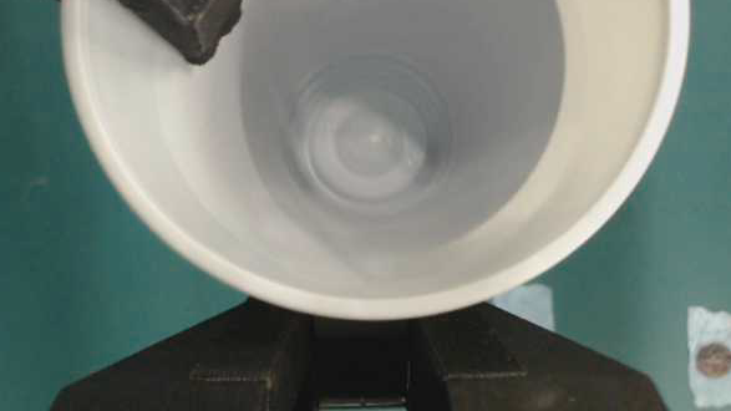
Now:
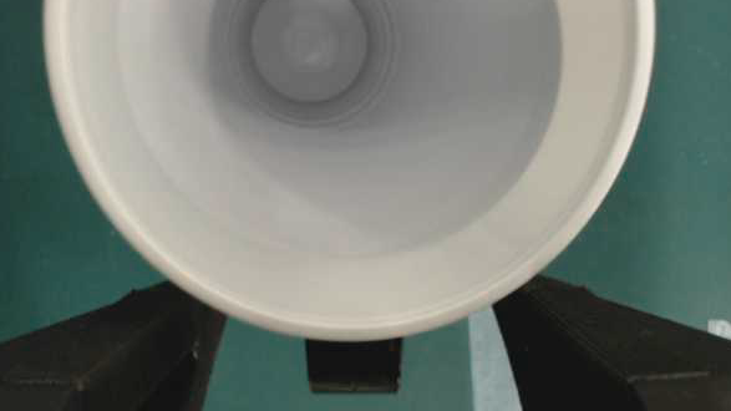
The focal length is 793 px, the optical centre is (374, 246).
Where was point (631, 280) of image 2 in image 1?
[626, 276]
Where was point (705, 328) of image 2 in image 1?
[686, 313]
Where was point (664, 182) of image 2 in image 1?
[649, 197]
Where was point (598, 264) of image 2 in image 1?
[598, 263]
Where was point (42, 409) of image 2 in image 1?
on the gripper
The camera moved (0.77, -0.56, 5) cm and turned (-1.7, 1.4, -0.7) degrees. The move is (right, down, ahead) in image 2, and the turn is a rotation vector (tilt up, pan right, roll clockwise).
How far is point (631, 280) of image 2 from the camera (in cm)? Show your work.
Match in image 1: (626, 276)
Lens distortion: small
With the camera's turn undone = (626, 276) rotated by (1.7, -1.4, 0.7) degrees = (604, 255)
Parallax in x = 604 − 631 = -27 px
Pixels from centre = 604 − 374 = 230 px
Depth = (focal length × move right − pixels from centre × move ahead) ÷ parallax = (793 × 0.77 − 230 × 5) ÷ (-27) = (610.61 − 1150) ÷ (-27) = -539.39 ÷ (-27) = 20.0 cm
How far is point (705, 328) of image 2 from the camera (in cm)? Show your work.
Match in image 1: (686, 313)
Lens distortion: small
With the camera's turn undone = (686, 313) rotated by (1.7, -1.4, 0.7) degrees = (663, 292)
Parallax in x = 663 − 705 = -42 px
Pixels from centre = 663 − 374 = 289 px
Depth = (focal length × move right − pixels from centre × move ahead) ÷ parallax = (793 × 0.77 − 289 × 5) ÷ (-42) = (610.61 − 1445) ÷ (-42) = -834.39 ÷ (-42) = 19.9 cm
